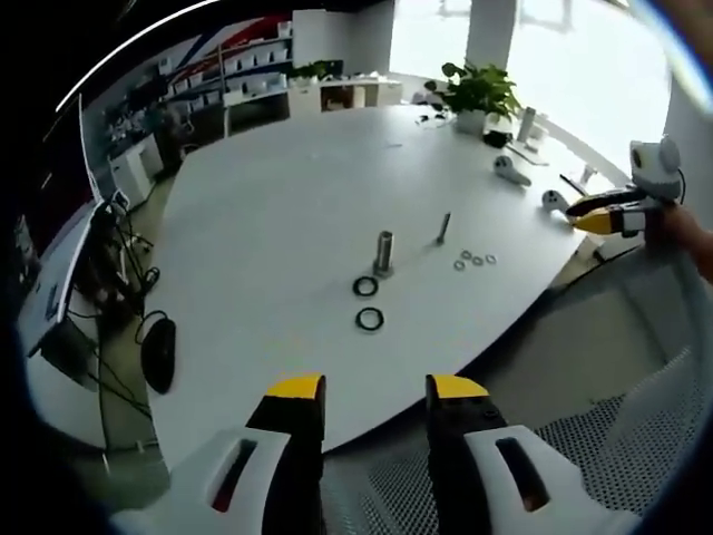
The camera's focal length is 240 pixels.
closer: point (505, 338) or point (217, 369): Point (217, 369).
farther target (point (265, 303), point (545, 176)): Point (545, 176).
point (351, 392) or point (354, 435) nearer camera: Point (354, 435).
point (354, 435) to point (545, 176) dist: 96.6 cm.
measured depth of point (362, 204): 44.1 cm.
